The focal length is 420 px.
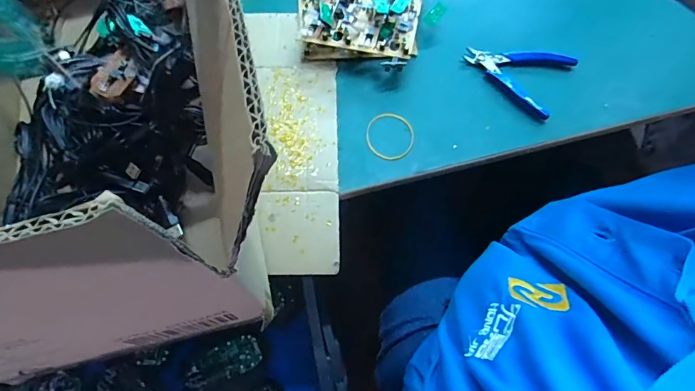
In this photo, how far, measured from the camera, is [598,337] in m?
0.169

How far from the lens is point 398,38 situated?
20.57 inches

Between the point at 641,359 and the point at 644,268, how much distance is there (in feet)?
0.177

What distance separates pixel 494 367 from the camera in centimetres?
17.2

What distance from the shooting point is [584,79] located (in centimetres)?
55.7

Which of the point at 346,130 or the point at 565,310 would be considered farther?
the point at 346,130

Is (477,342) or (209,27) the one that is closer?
(477,342)

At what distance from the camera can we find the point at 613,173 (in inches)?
33.12

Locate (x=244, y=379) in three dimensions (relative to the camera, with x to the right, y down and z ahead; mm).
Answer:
(-133, 238, 530)

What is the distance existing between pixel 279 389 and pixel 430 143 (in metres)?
0.363

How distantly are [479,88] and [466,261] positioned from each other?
17.84 inches

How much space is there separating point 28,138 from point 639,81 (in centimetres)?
72.4

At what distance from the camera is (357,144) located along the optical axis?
19.31 inches

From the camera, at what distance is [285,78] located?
1.716 feet

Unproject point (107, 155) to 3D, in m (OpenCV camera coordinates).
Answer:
(-0.231, -0.038, 0.401)

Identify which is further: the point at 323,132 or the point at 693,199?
the point at 323,132

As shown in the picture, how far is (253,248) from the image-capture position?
1.429ft

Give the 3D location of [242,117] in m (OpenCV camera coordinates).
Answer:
(-0.123, -0.090, 0.492)

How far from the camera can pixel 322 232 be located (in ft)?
1.449

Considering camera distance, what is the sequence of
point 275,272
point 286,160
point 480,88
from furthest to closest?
point 480,88 > point 286,160 > point 275,272

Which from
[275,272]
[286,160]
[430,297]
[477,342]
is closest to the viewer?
[477,342]

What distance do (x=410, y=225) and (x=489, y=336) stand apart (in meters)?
0.683

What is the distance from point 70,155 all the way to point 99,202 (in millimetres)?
354
